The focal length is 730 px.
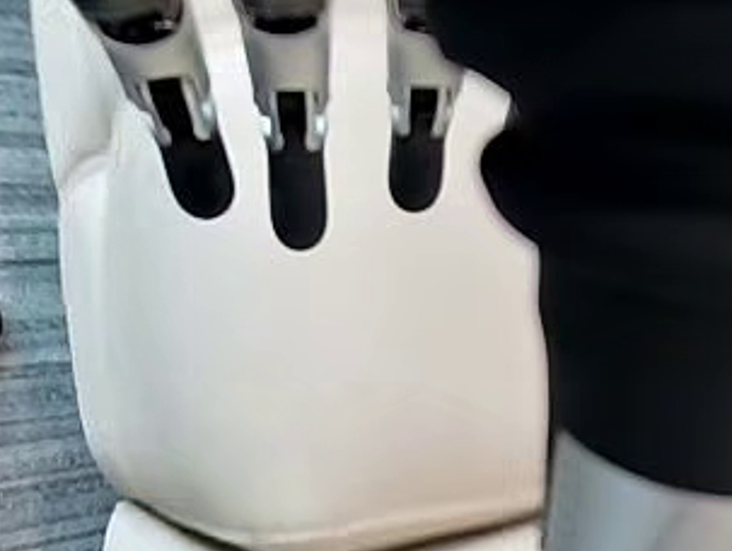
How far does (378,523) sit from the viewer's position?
0.277 m

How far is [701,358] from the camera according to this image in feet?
0.202

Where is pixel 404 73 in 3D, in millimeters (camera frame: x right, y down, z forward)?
(7, -37, 144)

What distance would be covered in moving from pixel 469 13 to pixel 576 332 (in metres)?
0.030

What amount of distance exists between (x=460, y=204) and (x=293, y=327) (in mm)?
82

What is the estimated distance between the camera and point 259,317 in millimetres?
280

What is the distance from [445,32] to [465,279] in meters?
0.224

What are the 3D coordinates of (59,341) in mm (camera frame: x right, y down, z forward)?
(-255, 56, 614)

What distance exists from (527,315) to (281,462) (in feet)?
0.385

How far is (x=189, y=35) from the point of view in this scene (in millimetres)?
125

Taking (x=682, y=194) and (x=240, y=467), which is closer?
(x=682, y=194)

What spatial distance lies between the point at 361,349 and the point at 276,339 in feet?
0.106

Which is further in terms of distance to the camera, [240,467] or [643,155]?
[240,467]

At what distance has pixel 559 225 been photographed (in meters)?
0.066

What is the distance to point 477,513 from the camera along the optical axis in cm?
29.3

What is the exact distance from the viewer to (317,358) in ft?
0.900

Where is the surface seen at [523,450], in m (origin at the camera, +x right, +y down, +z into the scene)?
(0.066, 0.073, 0.301)

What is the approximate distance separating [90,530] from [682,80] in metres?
0.641

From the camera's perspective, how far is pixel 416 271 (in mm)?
284

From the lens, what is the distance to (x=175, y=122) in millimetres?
144

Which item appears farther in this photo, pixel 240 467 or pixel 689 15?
pixel 240 467
